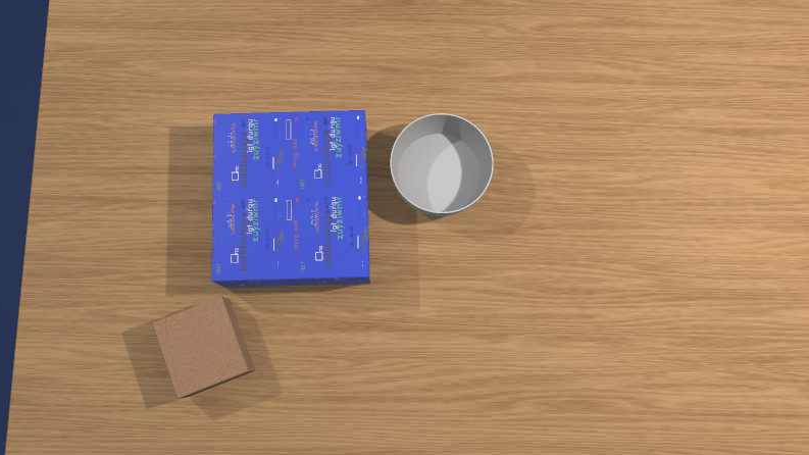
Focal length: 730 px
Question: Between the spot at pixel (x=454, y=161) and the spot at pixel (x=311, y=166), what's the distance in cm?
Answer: 18.1

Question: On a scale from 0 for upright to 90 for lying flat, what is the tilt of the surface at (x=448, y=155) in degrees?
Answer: 90

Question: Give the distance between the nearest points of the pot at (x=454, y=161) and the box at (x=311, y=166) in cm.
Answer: 2.8

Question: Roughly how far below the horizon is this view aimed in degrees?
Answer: 79

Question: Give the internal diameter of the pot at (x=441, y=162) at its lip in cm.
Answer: 11.7

